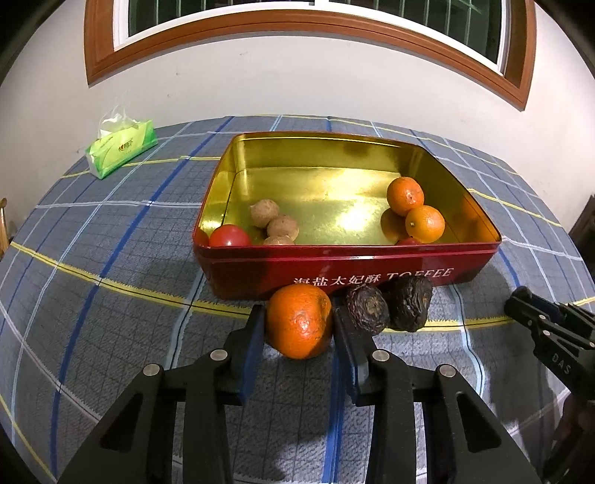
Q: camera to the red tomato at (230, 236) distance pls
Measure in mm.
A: 148 mm
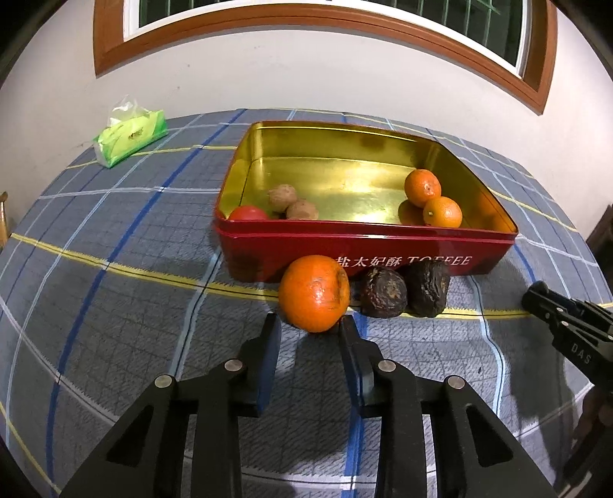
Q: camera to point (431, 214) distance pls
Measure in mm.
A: 182 mm
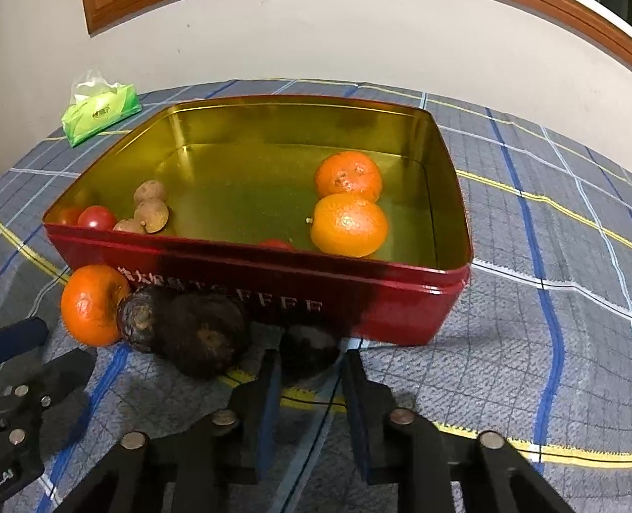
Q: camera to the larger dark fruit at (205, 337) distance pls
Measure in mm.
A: 110 mm
